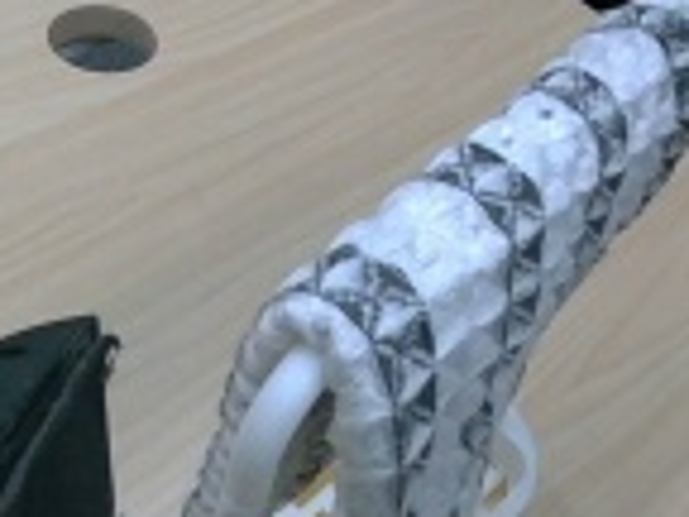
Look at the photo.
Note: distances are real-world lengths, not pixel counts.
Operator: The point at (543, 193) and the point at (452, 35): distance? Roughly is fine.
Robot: The vector from the point at (543, 193) to the point at (452, 35) has a length of 380 mm.
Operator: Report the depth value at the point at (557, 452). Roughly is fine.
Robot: The point at (557, 452) lies at roughly 383 mm from the camera.
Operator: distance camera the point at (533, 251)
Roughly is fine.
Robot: The distance between the camera and the point at (533, 251) comes out to 175 mm.
